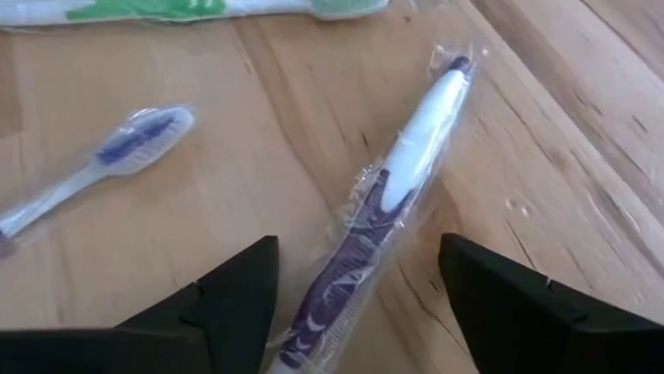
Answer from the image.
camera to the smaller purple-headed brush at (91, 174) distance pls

Estimated at 0.099 meters.

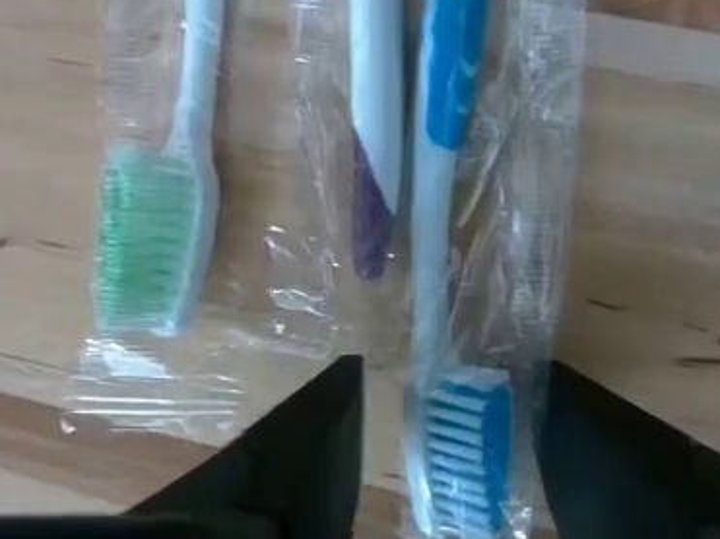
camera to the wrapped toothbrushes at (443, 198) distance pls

Estimated at 0.098 meters.

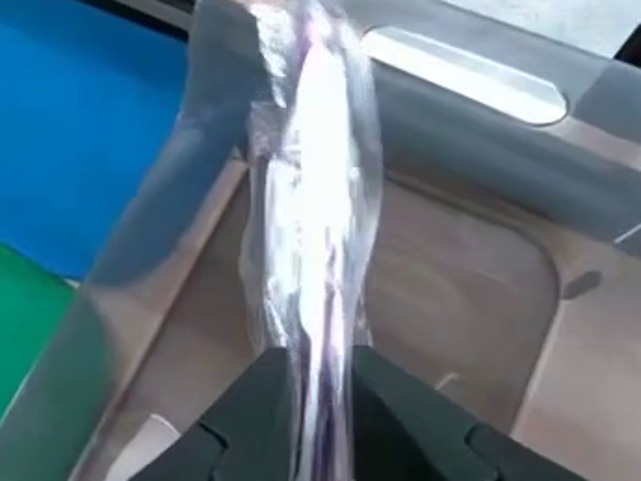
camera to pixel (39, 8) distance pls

Estimated at 0.239 meters.

